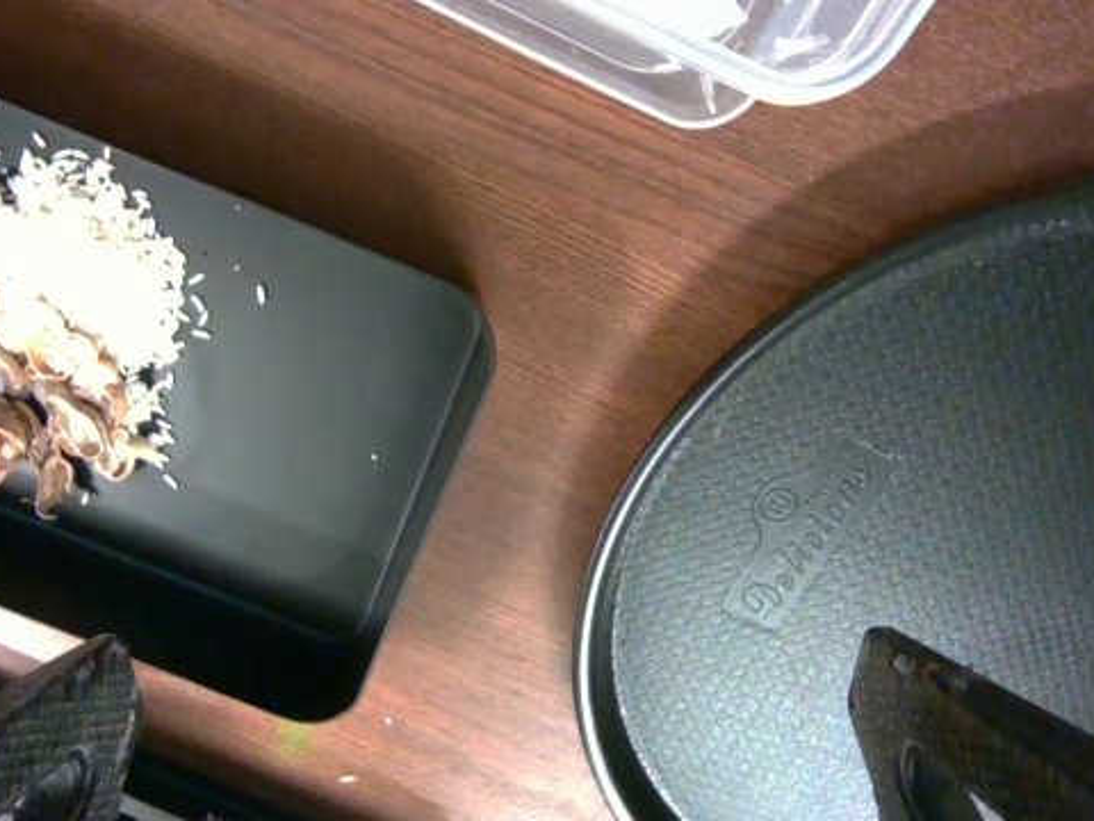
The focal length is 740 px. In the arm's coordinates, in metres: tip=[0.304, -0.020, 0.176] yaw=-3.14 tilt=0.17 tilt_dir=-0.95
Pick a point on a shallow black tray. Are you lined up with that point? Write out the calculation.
Shallow black tray: pixel (238, 571)
Going straight down, the gripper lands at: (549, 347)
Offset right in the picture: about -0.129 m
Offset up in the picture: about -0.104 m
Picture right, in the arm's axes = (cos(yaw), sin(yaw)) = (cos(-3.14), sin(-3.14)) = (-1.000, -0.002)
Picture up, in the arm's axes = (-sin(yaw), cos(yaw)) = (0.002, -1.000)
Move = offset right * picture right + offset up * picture up = -0.129 * (-1.000, -0.002) + (-0.104) * (0.002, -1.000) = (0.129, 0.104) m
Target = tip + move = (0.304, -0.020) + (0.129, 0.104) = (0.433, 0.084) m
Length of the move = sqrt(0.129^2 + 0.104^2) = 0.166 m
Lined up (within 0.02 m)? 0.166 >= 0.02, so no
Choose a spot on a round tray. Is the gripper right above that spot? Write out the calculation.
Round tray: pixel (933, 470)
Going straight down, the gripper lands at: (549, 347)
Offset right in the picture: about 0.142 m
Offset up in the picture: about -0.040 m
Picture right, in the arm's axes = (cos(yaw), sin(yaw)) = (cos(-3.14), sin(-3.14)) = (-1.000, -0.002)
Picture up, in the arm's axes = (-sin(yaw), cos(yaw)) = (0.002, -1.000)
Move = offset right * picture right + offset up * picture up = 0.142 * (-1.000, -0.002) + (-0.040) * (0.002, -1.000) = (-0.142, 0.040) m
Target = tip + move = (0.304, -0.020) + (-0.142, 0.040) = (0.162, 0.020) m
Length of the move = sqrt((-0.142)^2 + 0.040^2) = 0.148 m
Lined up (within 0.02 m)? 0.148 >= 0.02, so no
